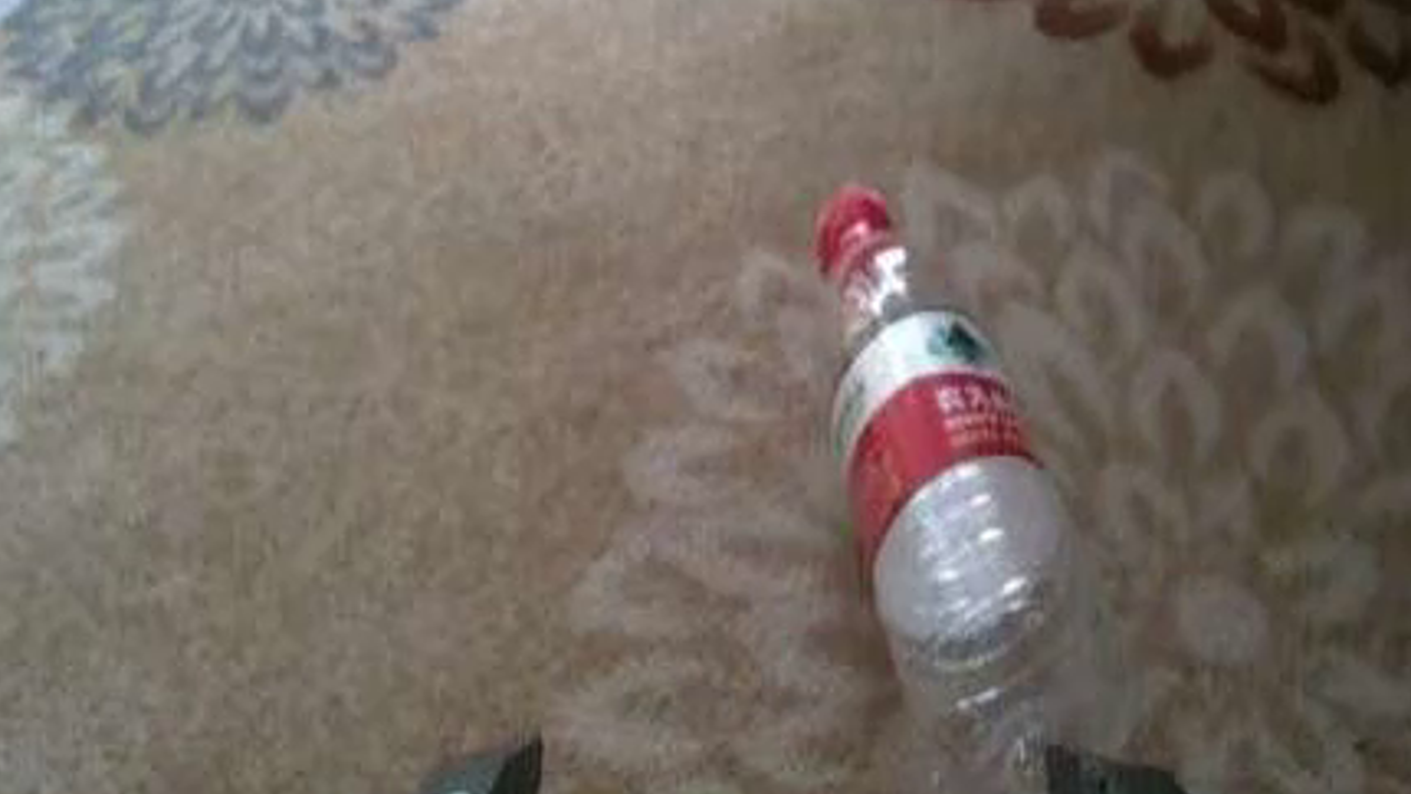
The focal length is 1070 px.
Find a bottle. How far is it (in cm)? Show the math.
Position in the image: (986, 598)
Opposite edges: (858, 530), (1045, 471)
Span in the image = √((1045 - 858)² + (530 - 471)²) = 196 px
Real span ≈ 5.8 cm
Distance from the camera = focal length · real span / span in the image = 1070 · 5.8 / 196 = 31.7 cm
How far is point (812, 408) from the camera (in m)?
0.432
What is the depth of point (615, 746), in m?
0.346
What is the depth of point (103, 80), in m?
0.588
